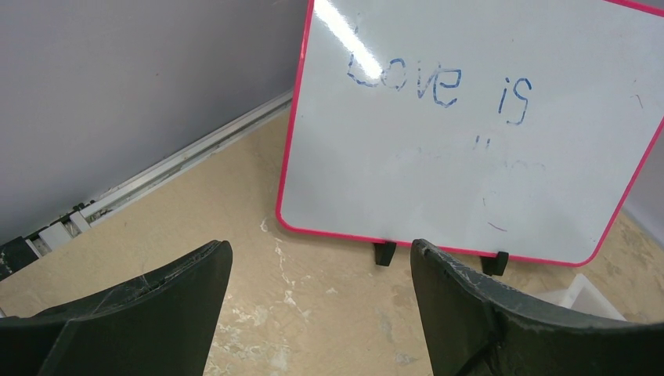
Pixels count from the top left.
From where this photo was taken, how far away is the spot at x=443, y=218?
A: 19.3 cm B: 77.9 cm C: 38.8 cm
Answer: C
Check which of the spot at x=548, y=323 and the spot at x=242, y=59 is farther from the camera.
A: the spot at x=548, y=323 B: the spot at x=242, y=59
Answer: B
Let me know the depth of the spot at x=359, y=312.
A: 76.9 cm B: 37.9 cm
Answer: B
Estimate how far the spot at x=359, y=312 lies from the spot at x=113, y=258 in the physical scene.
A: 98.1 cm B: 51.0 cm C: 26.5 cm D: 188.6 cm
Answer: C
